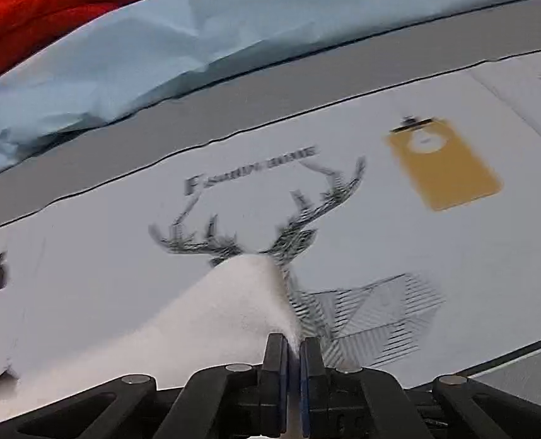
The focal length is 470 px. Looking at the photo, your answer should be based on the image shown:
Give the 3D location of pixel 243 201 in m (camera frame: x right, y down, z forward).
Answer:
(-0.022, -0.015, 0.386)

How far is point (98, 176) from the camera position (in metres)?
0.509

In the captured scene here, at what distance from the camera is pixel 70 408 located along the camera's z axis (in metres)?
0.078

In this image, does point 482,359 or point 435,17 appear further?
point 435,17

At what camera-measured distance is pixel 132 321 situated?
0.322 meters

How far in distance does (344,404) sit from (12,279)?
418 millimetres

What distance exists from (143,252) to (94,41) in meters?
0.397

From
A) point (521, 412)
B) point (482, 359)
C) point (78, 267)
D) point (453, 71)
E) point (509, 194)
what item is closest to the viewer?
point (521, 412)

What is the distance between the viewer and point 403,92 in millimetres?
446

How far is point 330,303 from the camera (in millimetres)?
283

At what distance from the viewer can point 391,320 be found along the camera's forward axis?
260 mm

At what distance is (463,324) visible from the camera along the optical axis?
0.793 feet

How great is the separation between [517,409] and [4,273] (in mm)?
472

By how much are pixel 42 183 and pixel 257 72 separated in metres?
0.307

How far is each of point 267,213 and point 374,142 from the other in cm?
11.4

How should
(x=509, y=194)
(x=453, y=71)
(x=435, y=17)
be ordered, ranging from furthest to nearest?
(x=435, y=17) → (x=453, y=71) → (x=509, y=194)

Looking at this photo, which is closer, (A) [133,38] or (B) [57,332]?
(B) [57,332]

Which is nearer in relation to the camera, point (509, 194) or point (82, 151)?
point (509, 194)

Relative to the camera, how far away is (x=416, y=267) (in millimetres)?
283

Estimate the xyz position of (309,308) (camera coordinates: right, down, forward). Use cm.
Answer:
(2.4, 5.4, 28.4)

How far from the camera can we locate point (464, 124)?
37.9 cm

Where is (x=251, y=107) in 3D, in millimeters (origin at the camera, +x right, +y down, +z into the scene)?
(-22, -124, 515)

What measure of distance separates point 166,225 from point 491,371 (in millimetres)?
280
